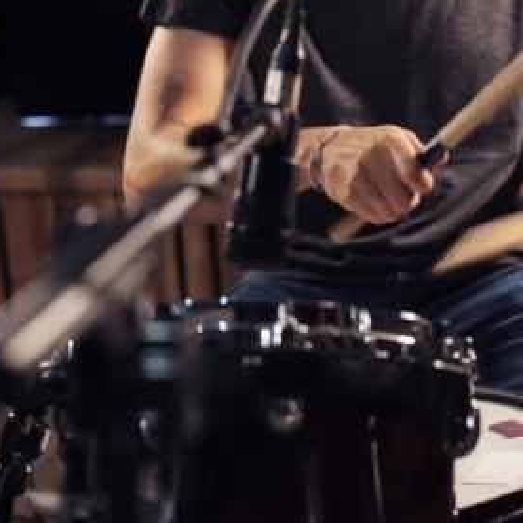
point-to-point distance the wooden drumstick at (506, 84)–the white paper on drum at (499, 468) = 0.40 metres
depth to the white paper on drum = 1.96 metres
longest side of the drum hoop at (310, 326) = 0.25 metres
the drum hoop at (310, 326) camera distance = 1.71 metres
